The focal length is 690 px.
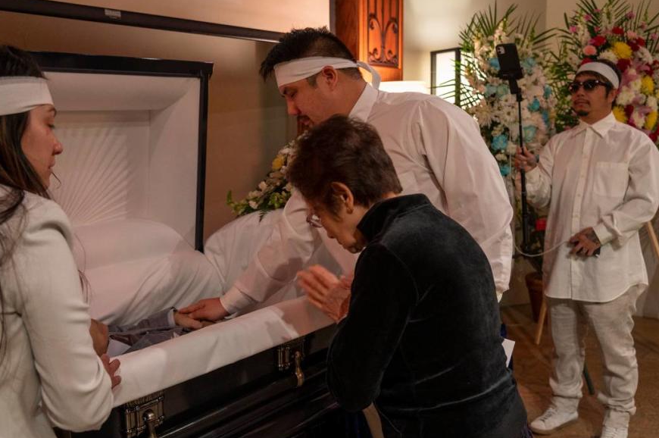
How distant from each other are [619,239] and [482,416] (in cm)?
166

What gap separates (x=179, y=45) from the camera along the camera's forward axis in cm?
248

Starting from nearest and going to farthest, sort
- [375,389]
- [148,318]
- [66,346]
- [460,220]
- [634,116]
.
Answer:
[66,346], [375,389], [460,220], [148,318], [634,116]

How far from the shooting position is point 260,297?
2038mm

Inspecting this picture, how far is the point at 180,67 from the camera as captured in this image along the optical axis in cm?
213

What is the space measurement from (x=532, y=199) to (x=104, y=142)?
67.8 inches

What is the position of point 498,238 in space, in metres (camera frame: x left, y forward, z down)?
(-0.44, 1.79, 0.05)

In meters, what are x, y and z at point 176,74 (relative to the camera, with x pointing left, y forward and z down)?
(0.48, 2.13, -0.45)

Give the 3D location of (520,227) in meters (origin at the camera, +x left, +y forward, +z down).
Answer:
(-1.15, 4.15, 0.05)

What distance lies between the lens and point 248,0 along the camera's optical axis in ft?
8.23

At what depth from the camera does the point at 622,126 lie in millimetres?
2771

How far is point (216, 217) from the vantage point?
282 cm

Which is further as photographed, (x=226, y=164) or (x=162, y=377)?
(x=226, y=164)

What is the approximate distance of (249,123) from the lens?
2.83 meters

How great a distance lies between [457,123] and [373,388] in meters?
0.87

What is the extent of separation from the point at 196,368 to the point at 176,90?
1.06 meters

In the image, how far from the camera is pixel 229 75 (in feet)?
8.82

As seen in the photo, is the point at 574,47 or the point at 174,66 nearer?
the point at 174,66

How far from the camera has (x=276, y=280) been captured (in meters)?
2.04

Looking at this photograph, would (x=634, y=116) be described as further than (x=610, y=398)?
Yes

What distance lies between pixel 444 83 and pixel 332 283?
295cm

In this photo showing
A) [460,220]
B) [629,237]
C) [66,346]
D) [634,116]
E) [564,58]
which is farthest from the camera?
[564,58]

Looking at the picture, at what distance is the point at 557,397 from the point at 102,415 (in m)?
2.24
